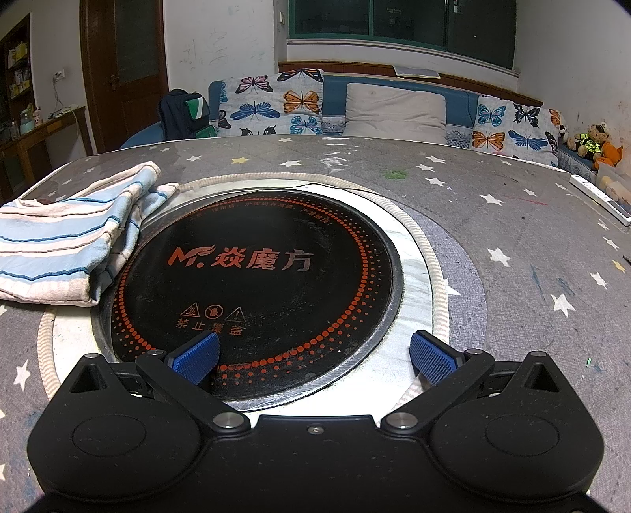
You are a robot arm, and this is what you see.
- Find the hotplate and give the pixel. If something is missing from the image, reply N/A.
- (256, 272)
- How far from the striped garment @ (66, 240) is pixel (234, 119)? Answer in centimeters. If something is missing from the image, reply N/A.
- ~155 cm
